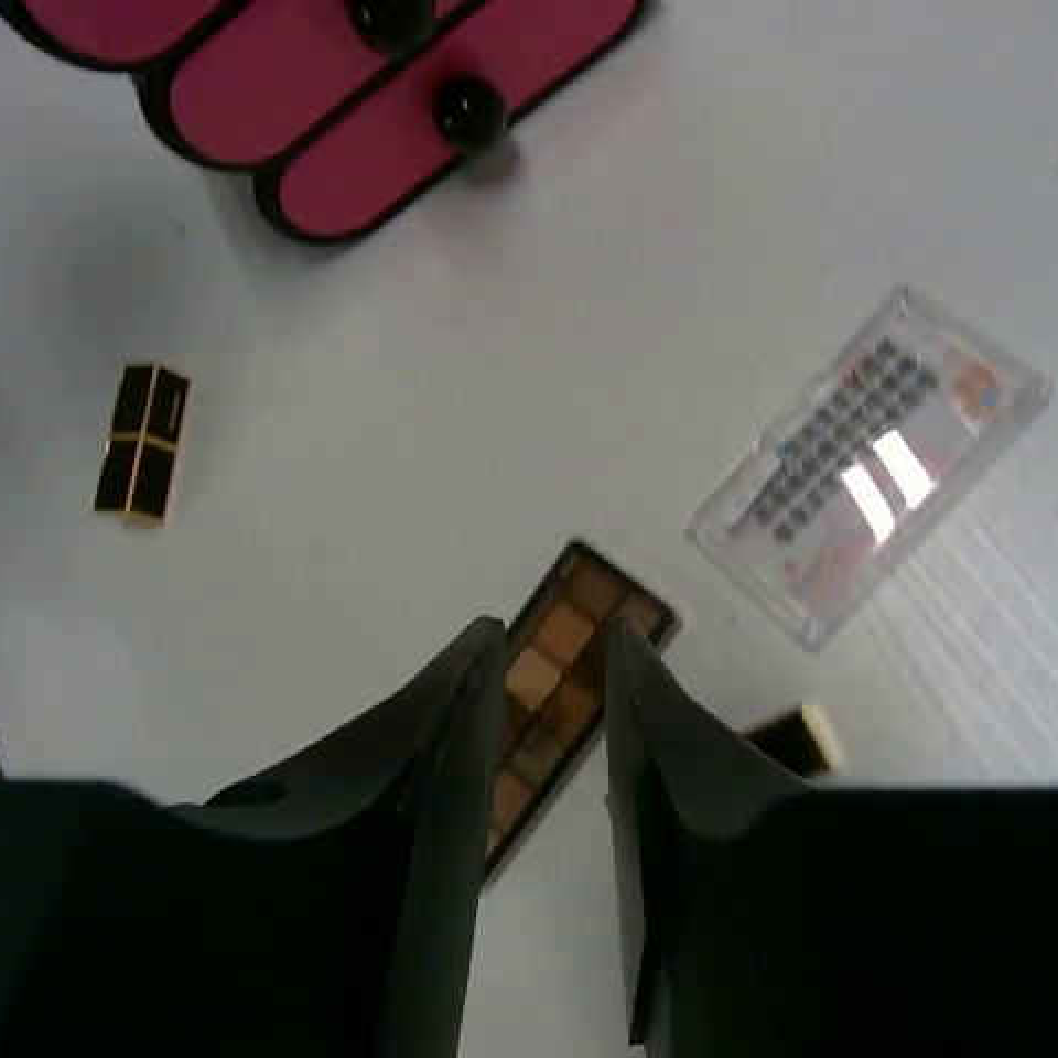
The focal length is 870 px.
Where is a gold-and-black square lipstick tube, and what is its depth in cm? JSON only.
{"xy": [153, 402], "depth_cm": 40.7}
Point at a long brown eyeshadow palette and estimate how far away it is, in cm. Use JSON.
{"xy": [587, 594], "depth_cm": 32.7}
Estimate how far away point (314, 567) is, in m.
0.38
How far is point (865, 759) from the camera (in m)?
0.29
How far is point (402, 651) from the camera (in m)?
0.36
